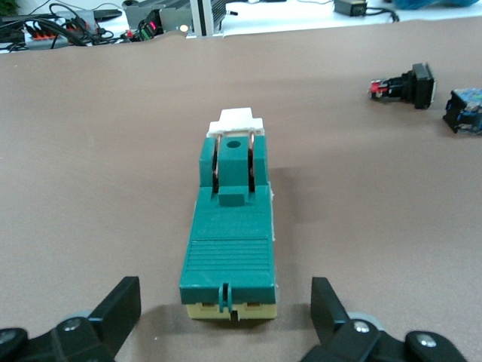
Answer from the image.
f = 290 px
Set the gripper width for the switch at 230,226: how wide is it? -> 44 millimetres
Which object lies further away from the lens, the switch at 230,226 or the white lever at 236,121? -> the white lever
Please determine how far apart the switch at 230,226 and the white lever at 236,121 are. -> 86 millimetres
